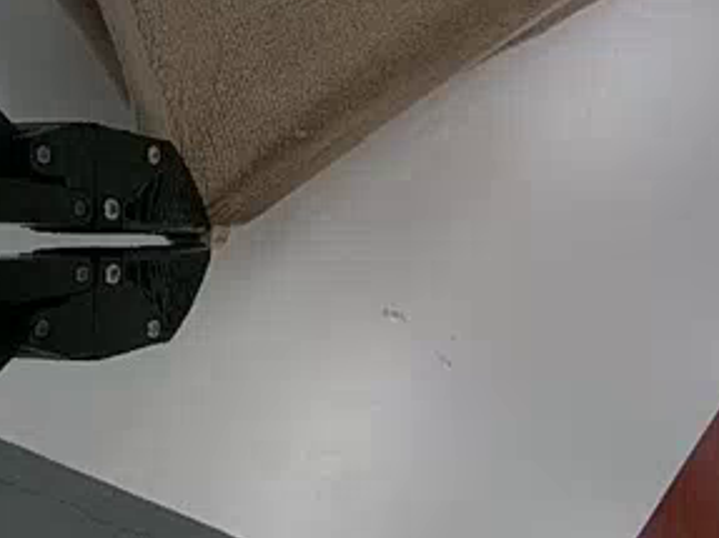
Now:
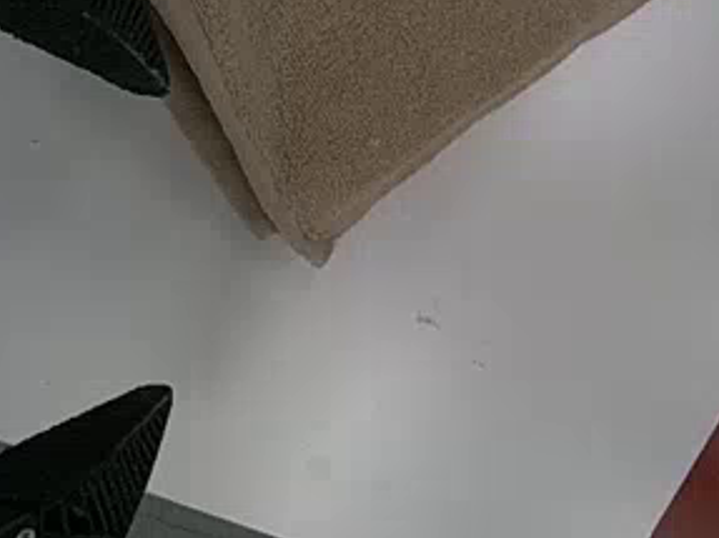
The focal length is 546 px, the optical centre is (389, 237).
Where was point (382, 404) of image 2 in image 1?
[342, 398]
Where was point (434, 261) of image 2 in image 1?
[404, 252]
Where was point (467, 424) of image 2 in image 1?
[432, 426]
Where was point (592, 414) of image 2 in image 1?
[565, 425]
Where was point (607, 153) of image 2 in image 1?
[588, 155]
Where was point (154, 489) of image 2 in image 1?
[91, 471]
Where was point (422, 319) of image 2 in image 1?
[388, 311]
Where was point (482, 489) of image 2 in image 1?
[445, 496]
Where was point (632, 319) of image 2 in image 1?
[609, 328]
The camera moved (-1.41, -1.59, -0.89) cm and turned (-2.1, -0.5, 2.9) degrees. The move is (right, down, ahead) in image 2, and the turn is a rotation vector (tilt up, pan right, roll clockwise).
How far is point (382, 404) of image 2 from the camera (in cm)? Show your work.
Match in image 1: (342, 398)
Lens distortion: small
Without the rotation = (342, 398) rotated by (2.1, 0.5, -2.9) degrees = (355, 378)
Disparity in x = 355 - 382 = -27 px
Pixels from centre = 355 - 389 = -34 px
Depth = (focal length * move right - pixels from centre * move ahead) / disparity = (546 * (-1.41) - (-34) * (-0.89)) / (-27) = (-769.86 - 30.26) / (-27) = -800.12 / (-27) = 29.6 cm
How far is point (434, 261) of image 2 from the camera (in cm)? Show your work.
Match in image 1: (404, 252)
Lens distortion: small
Without the rotation = (404, 252) rotated by (2.1, 0.5, -2.9) degrees = (409, 231)
Disparity in y = 231 - 261 = -30 px
Pixels from centre = 231 - 237 = -6 px
Depth = (focal length * move down - pixels from centre * move ahead) / disparity = (546 * (-1.59) - (-6) * (-0.89)) / (-30) = (-868.14 - 5.34) / (-30) = -873.48 / (-30) = 29.1 cm
